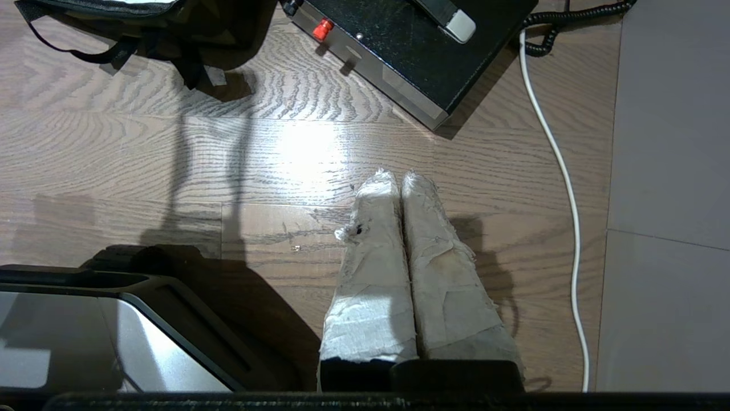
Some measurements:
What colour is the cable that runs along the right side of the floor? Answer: The cable is white.
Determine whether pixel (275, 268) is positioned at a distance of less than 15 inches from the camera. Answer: no
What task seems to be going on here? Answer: Unclear; the gripper is just held over the floor
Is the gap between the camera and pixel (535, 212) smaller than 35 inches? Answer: yes
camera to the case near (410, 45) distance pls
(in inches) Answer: about 16.4 inches
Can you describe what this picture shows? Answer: A gripper with two fingers wrapped in worn, whitish material points down at a light wood floor, with a black bag, a dark box-shaped device, a silver and black object and a cable around it.
